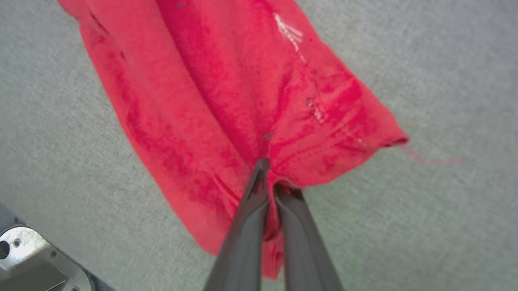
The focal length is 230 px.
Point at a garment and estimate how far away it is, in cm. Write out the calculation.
Location: (232, 90)
Opposite edges: (122, 126), (306, 19)
Size in the image = sqrt((306 - 122)^2 + (126 - 19)^2) = 213 px
Actual size ≈ 11.9 cm
Distance = focal length * actual size / size in the image = 230 * 11.9 / 213 = 12.8 cm
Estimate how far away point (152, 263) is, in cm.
13.2
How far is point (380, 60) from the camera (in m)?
0.124
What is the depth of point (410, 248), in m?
0.125
